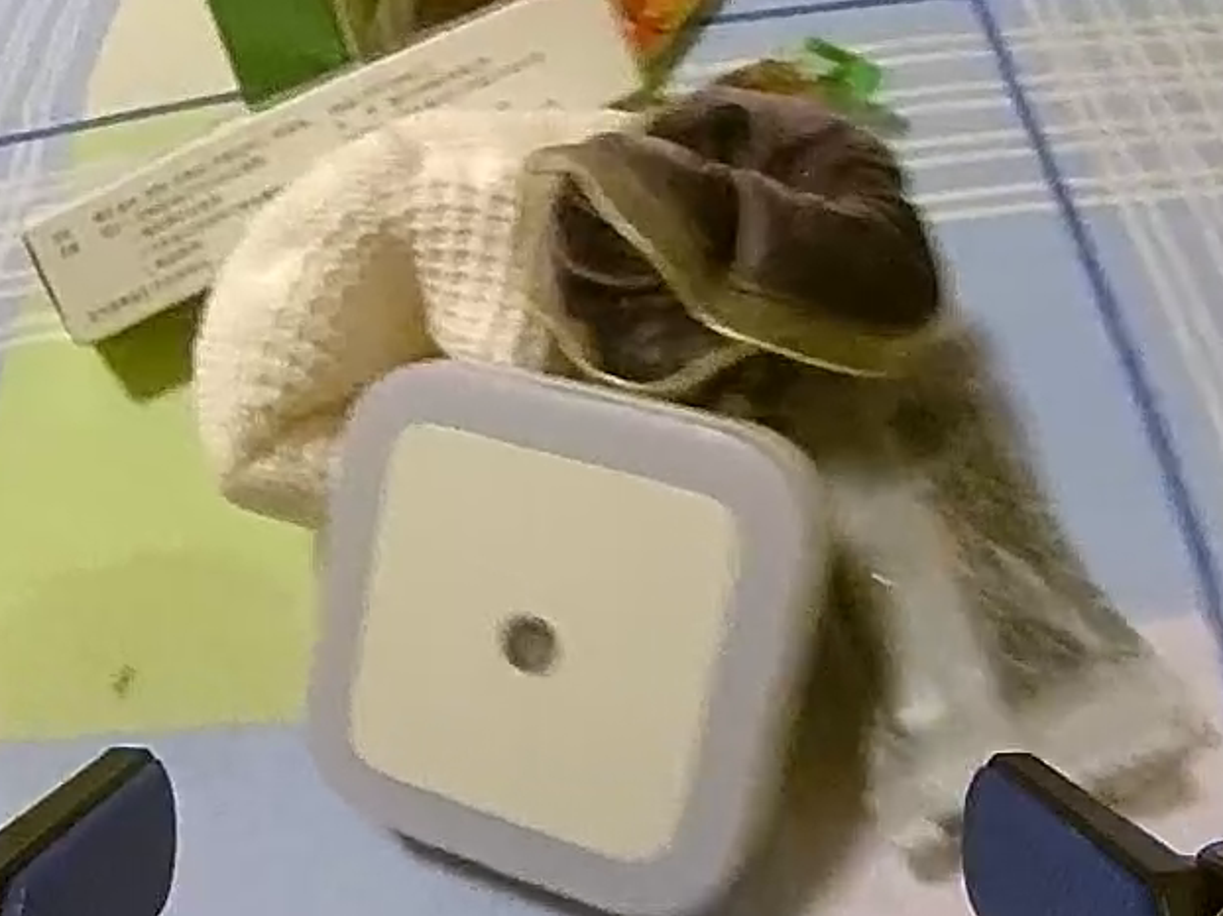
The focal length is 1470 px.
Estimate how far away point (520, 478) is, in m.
0.19
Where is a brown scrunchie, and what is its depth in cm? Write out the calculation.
Position in the image: (742, 227)
Edges: (541, 260), (918, 216)
Apparent size = √((918 − 541)² + (260 − 216)²) = 380 px
True size ≈ 5.5 cm
Depth = focal length × true size ÷ apparent size = 1470 × 5.5 ÷ 380 = 21.3 cm
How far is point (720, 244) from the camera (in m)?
0.20
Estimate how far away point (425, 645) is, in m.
0.19
